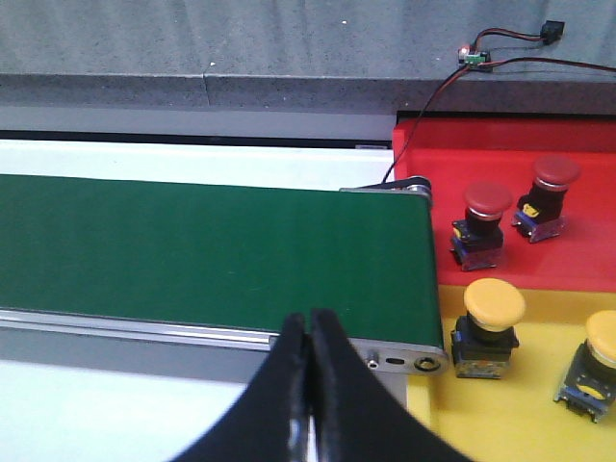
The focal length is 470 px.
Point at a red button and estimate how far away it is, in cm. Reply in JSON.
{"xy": [554, 168], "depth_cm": 41.2}
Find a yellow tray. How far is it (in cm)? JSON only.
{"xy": [507, 419], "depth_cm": 33.1}
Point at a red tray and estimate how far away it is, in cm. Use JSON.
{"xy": [456, 153], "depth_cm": 56.9}
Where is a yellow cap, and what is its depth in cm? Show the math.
Position in the image: (495, 303)
Edge pixels: (479, 279), (510, 326)
Apparent span = √((510 - 479)² + (326 - 279)²) = 56 px
True span ≈ 3.7 cm
Depth = focal length · true span / apparent span = 470 · 3.7 / 56 = 31.1 cm
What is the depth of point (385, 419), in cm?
7.0
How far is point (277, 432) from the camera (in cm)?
6.7
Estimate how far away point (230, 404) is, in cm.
35.3
